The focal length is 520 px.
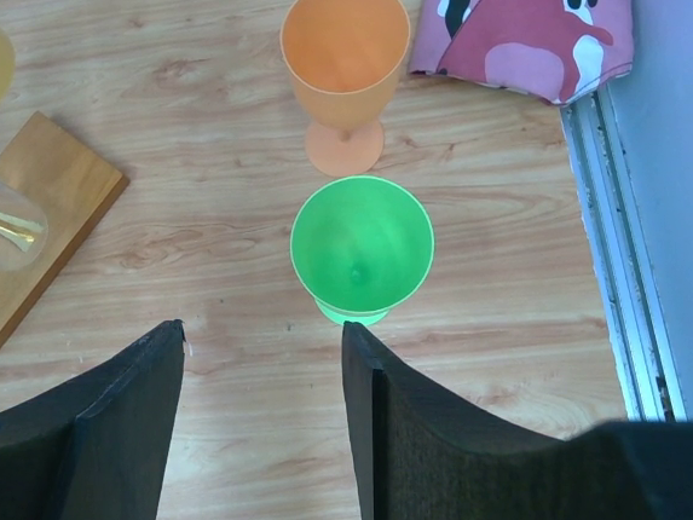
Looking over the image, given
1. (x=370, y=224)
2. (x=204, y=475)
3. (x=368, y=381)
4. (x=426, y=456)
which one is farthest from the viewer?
(x=204, y=475)

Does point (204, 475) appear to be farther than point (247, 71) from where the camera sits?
No

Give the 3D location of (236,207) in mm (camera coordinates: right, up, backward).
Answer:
(-104, 50, -482)

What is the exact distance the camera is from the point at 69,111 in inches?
19.70

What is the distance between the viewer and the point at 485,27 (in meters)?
0.465

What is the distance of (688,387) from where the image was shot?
48.7 cm

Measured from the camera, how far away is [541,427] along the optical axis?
1.459 feet

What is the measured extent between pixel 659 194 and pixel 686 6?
0.494ft

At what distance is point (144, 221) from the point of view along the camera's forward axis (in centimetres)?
47.8

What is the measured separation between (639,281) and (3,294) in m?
0.585

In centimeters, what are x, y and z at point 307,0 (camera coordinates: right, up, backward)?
(-2.6, 17.2, -34.4)

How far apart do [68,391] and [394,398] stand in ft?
0.191

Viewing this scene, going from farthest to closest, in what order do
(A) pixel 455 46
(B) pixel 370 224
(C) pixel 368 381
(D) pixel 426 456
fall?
1. (A) pixel 455 46
2. (B) pixel 370 224
3. (C) pixel 368 381
4. (D) pixel 426 456

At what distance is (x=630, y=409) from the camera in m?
0.451

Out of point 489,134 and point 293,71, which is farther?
point 489,134

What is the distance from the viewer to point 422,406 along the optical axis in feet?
0.282

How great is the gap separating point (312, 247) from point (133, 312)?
0.743 ft

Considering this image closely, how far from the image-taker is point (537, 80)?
1.488ft

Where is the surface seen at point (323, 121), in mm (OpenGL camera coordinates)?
(-18, 101, -380)

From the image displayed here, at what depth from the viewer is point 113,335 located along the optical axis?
457 mm

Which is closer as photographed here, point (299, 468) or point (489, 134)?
point (299, 468)

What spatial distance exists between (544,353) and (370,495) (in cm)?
39.2

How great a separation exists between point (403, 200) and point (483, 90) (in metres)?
0.243
